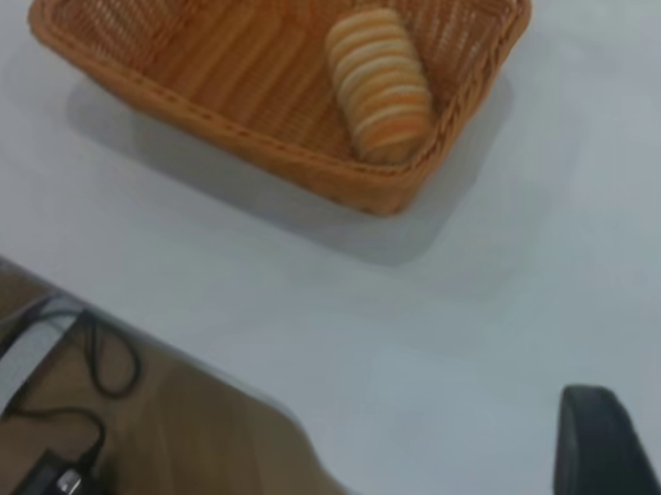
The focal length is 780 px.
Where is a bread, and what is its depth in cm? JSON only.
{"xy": [375, 86], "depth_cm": 52.0}
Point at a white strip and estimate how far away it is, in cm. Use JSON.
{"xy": [17, 363], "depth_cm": 138.4}
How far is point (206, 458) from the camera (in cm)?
133.2
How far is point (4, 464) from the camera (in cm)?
132.0
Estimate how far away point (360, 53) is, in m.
0.54
